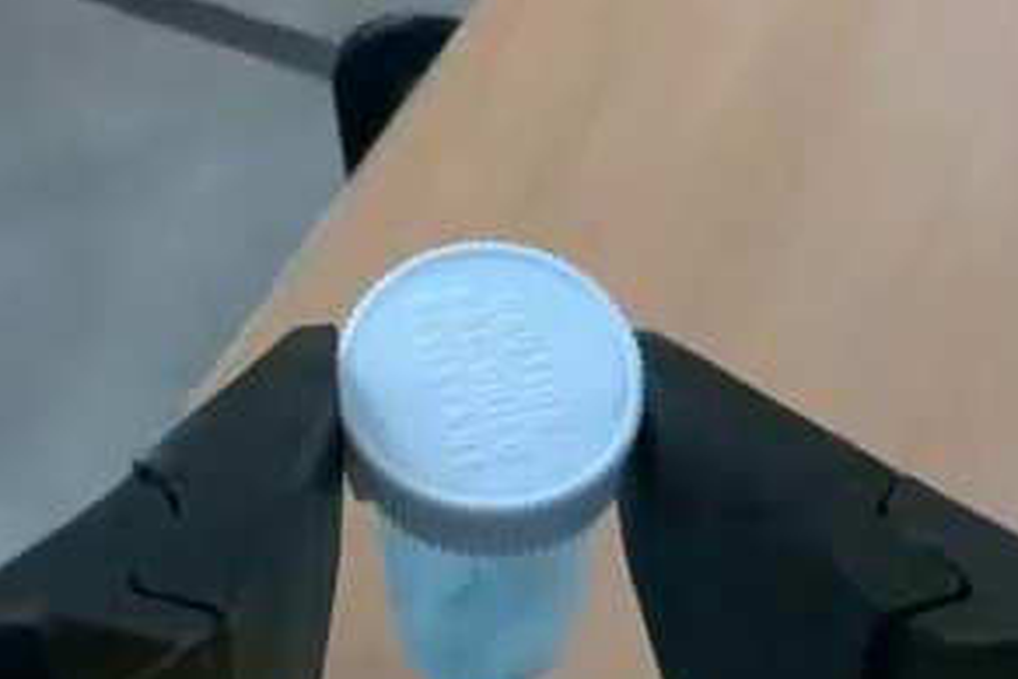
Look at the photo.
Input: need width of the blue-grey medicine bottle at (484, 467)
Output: around 2.2 centimetres
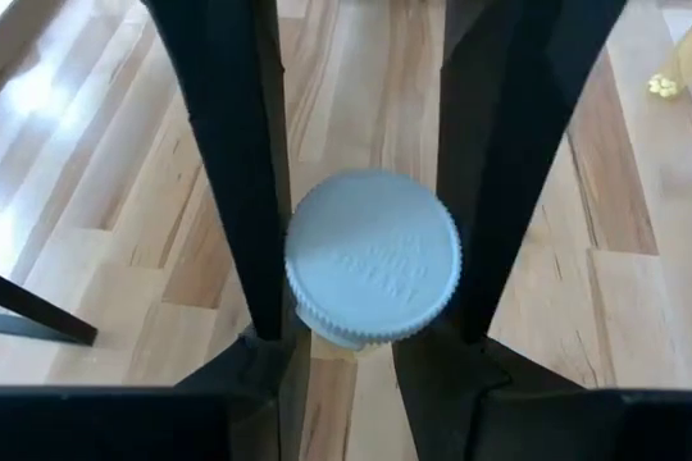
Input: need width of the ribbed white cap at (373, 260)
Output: around 2.8 centimetres
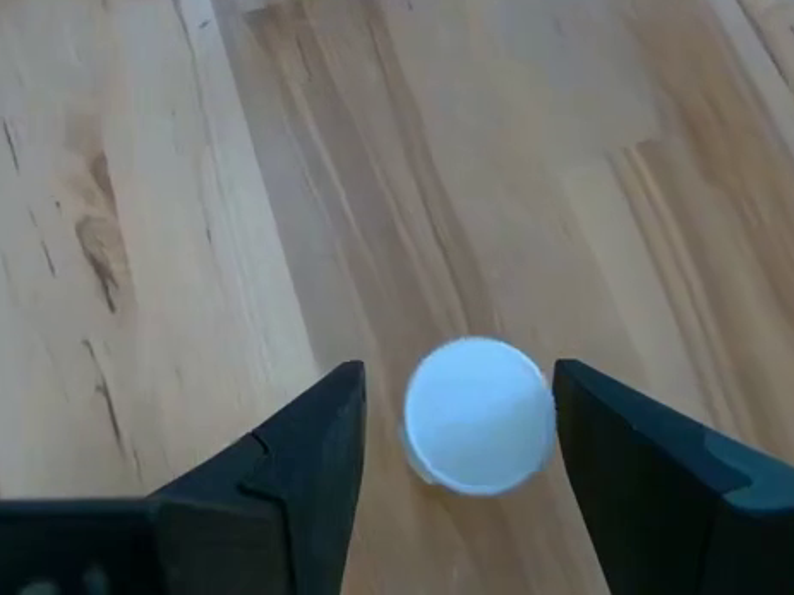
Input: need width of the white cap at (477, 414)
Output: around 2.6 centimetres
